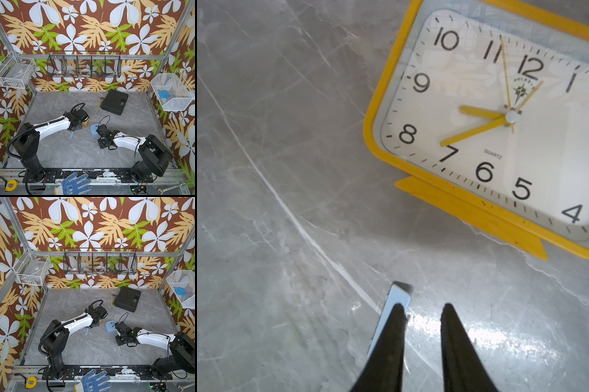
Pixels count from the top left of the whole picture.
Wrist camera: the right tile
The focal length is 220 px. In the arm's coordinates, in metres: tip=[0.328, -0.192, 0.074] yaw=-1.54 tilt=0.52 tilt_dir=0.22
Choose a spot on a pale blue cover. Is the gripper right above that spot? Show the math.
Pale blue cover: pixel (397, 293)
Going straight down, the gripper lands at: (430, 273)
Gap right in the image ~ -0.024 m
Gap up in the image ~ -0.015 m
Image right, in the arm's axes = (cos(yaw), sin(yaw)) = (cos(-1.54), sin(-1.54)) = (0.031, -1.000)
Image up, in the arm's axes = (-sin(yaw), cos(yaw)) = (1.000, 0.031)
Move = gap right * image right + gap up * image up = -0.024 * (0.031, -1.000) + (-0.015) * (1.000, 0.031) = (-0.016, 0.024) m
Target = tip + move = (0.328, -0.192) + (-0.016, 0.024) = (0.312, -0.168) m
Distance to move = sqrt((-0.016)**2 + 0.024**2) = 0.029 m
Lined up (within 0.02 m)? 0.029 >= 0.02, so no
